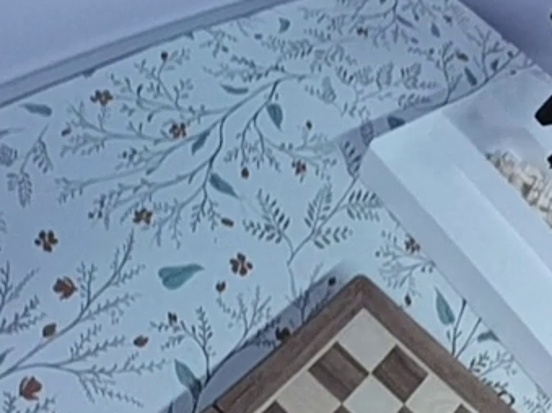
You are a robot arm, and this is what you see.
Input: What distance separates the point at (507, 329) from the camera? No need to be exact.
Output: The distance between the lens and the point at (507, 329) is 396mm.
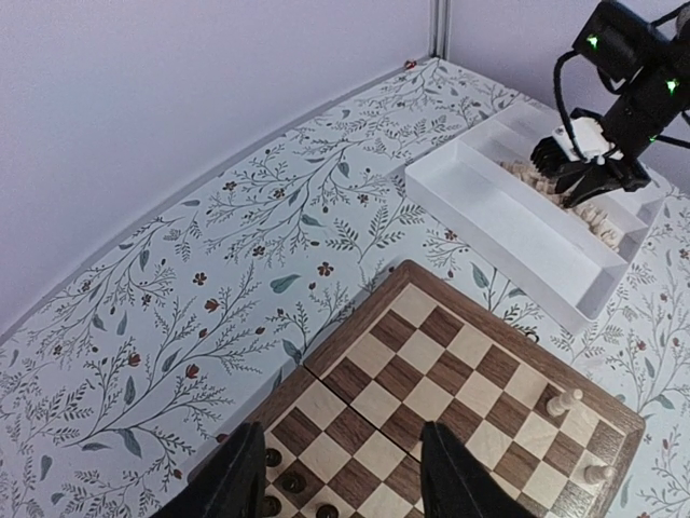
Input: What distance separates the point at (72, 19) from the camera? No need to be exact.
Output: The distance between the lens and the point at (72, 19) is 263mm.
